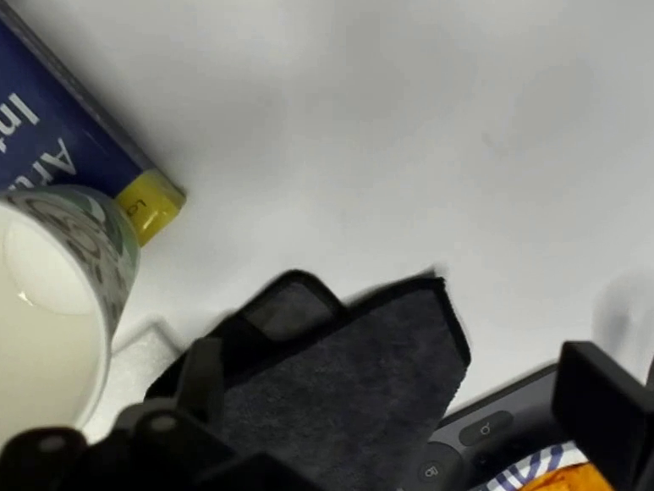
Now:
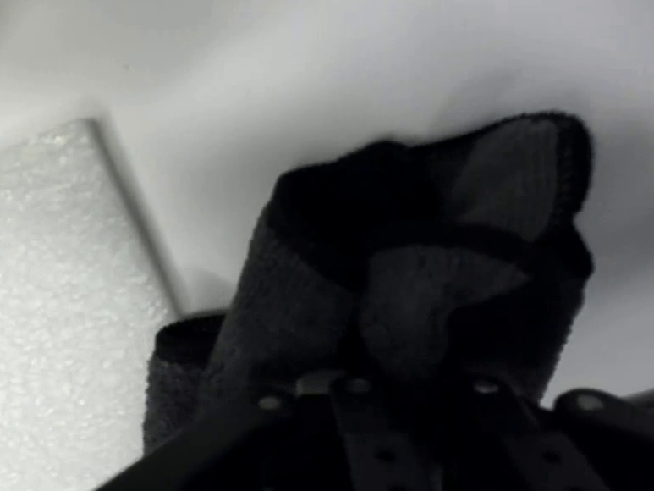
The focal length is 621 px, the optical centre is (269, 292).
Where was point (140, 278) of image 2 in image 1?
hidden
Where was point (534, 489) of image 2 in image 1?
on the gripper
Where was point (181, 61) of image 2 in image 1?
[202, 292]
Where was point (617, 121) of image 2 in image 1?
[424, 274]
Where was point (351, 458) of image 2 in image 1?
on the gripper
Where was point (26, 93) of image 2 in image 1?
[129, 322]
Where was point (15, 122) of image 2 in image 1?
[126, 336]
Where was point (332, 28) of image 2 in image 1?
[272, 262]
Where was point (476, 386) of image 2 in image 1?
on the gripper
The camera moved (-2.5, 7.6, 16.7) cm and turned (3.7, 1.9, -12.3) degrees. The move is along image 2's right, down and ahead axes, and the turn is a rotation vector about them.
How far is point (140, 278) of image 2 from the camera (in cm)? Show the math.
Same point in image 1: hidden, so can't triangulate
Estimated depth ~ 18.4 cm
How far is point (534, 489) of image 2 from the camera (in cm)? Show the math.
Same point in image 1: it moves with the camera, so can't triangulate
Estimated depth ~ 9.0 cm
